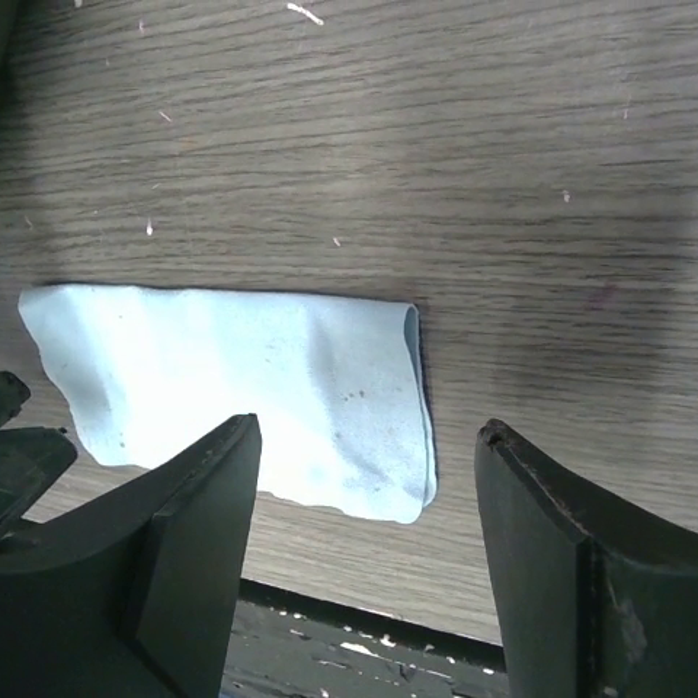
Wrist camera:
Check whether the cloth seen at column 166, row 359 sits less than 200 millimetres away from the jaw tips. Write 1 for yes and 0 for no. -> 1
